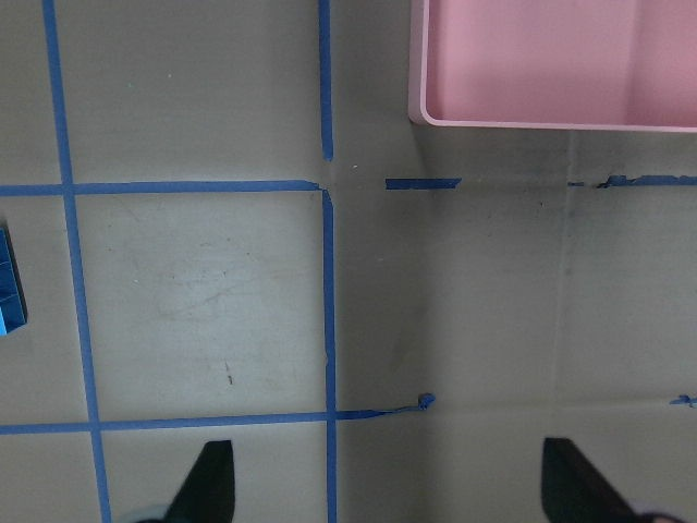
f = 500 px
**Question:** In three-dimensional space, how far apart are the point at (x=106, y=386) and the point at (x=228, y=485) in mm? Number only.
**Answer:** 427

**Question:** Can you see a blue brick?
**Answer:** Yes.

